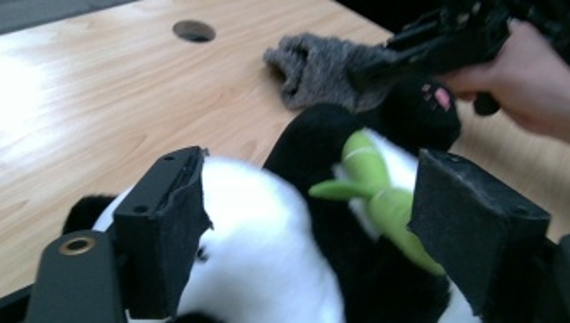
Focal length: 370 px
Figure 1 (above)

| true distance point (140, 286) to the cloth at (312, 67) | 28.9 centimeters |
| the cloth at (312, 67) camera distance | 33.3 centimeters |
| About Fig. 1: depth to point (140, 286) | 7.2 centimeters |
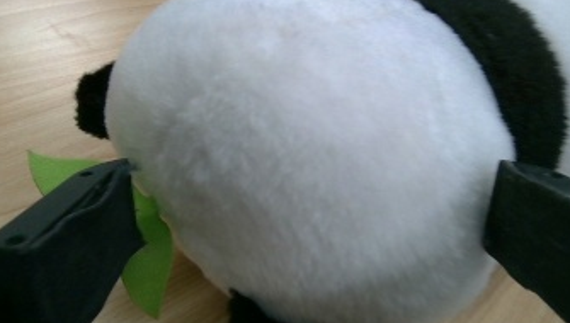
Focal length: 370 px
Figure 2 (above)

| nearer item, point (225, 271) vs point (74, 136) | Point (225, 271) |
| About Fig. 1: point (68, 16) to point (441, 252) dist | 177.3 centimeters |
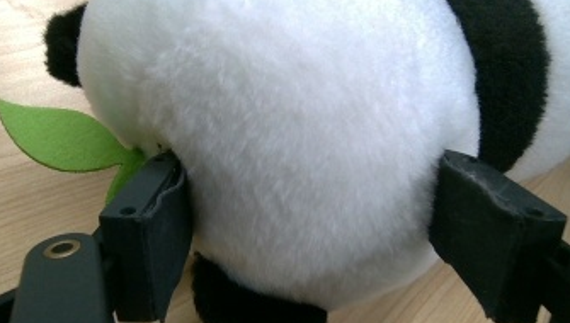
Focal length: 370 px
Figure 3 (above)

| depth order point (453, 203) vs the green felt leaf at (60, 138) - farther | The green felt leaf at (60, 138) |
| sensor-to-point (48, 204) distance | 14.2 centimeters |
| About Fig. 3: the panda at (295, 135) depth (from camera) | 9.1 centimeters |
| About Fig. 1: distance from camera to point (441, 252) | 8.8 centimeters |
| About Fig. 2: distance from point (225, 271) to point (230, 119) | 3.8 centimeters |
